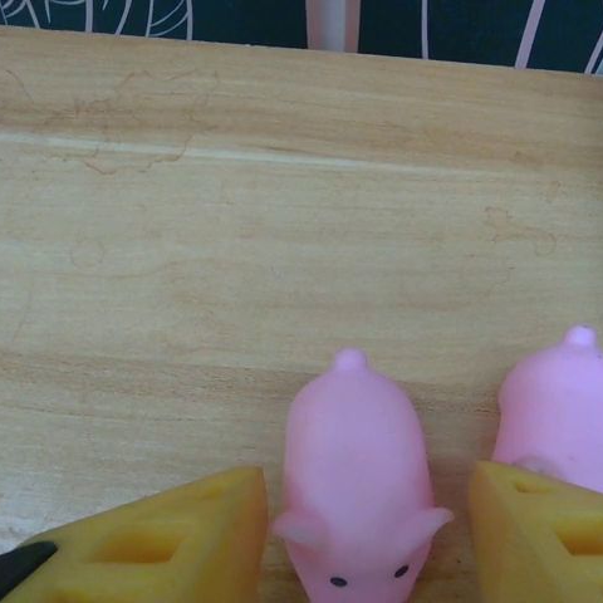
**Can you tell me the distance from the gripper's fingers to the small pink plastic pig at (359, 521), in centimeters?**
0.9 centimeters

